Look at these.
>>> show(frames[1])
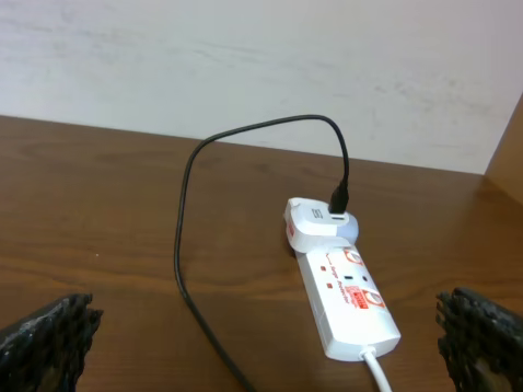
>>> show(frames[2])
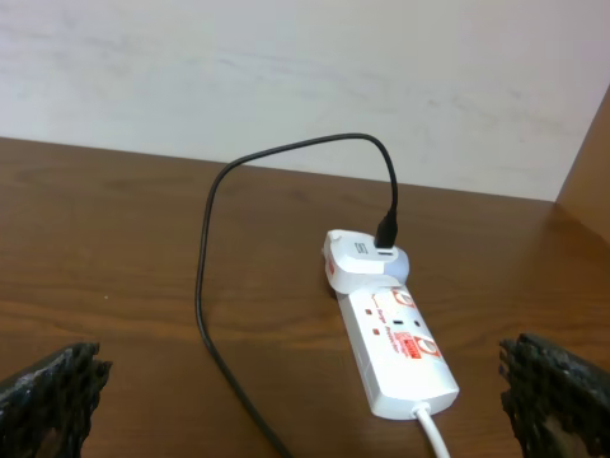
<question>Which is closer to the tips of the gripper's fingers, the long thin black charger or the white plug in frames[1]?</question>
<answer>white plug</answer>
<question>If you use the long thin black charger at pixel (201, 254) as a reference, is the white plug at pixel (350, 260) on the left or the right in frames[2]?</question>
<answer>right</answer>
